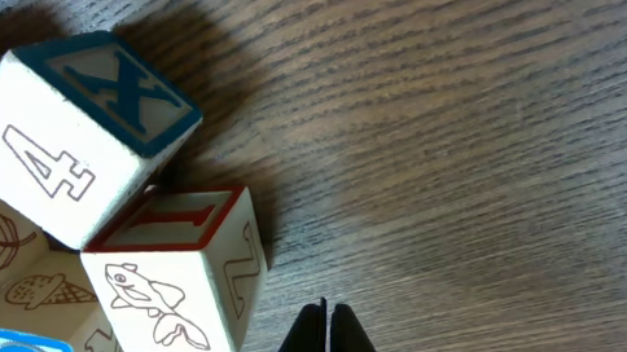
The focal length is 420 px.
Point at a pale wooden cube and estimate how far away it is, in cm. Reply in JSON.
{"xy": [86, 119], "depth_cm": 7.5}
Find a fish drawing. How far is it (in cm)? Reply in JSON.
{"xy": [145, 294], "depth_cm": 9.1}
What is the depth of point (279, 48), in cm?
9.4
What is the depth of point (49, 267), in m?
0.12
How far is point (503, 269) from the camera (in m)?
0.11
